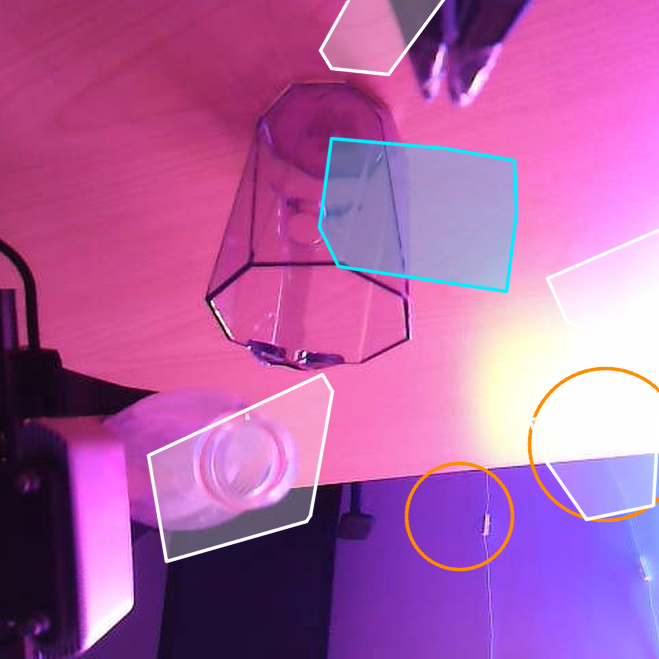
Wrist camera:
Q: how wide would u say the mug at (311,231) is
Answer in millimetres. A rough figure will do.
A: 71 millimetres.
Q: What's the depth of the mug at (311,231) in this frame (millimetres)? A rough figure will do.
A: 222 millimetres.
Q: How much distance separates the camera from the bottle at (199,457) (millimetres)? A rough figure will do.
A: 218 millimetres.
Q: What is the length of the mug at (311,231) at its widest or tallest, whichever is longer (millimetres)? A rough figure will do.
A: 126 millimetres.
